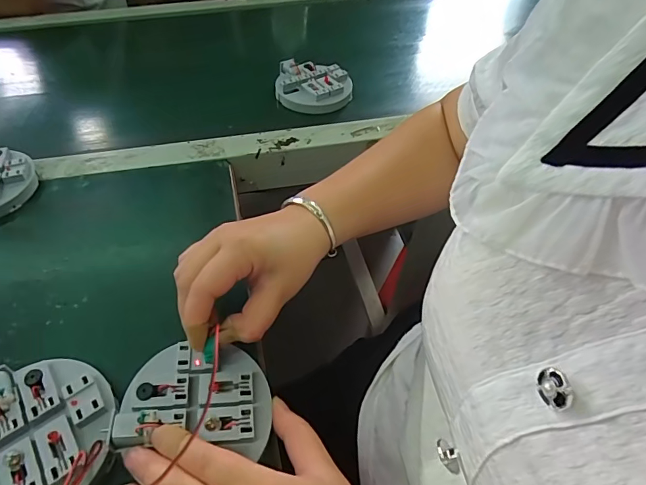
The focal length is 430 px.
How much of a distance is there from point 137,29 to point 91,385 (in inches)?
28.02

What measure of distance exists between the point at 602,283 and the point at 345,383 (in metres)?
0.367

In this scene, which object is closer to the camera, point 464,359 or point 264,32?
point 464,359

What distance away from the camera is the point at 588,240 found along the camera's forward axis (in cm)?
21.2

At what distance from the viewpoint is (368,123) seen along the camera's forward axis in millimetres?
535

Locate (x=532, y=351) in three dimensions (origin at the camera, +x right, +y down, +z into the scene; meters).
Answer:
(0.096, 0.050, 0.220)

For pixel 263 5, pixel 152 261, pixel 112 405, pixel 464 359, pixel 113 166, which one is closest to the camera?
pixel 464 359

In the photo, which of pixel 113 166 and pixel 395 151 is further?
pixel 113 166

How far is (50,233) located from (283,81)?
1.139 feet

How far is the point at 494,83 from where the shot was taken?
1.061ft

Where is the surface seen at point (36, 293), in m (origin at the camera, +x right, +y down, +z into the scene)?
(-0.250, 0.045, 0.350)

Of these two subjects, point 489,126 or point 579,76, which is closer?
point 579,76

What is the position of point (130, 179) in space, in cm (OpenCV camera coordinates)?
(-21.2, -6.9, 44.4)

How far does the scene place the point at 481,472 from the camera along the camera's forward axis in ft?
0.735

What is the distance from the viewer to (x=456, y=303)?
9.90 inches

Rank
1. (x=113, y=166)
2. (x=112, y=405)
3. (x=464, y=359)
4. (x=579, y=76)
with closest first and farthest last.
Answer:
(x=579, y=76), (x=464, y=359), (x=112, y=405), (x=113, y=166)

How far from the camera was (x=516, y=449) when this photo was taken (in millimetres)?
207

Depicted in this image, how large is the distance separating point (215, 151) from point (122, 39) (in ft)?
1.545

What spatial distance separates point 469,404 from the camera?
0.758ft

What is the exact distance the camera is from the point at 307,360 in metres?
1.052

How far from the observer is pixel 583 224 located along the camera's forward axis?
0.702ft

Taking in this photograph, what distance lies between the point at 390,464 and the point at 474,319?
19.5 centimetres

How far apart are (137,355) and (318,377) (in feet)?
0.880
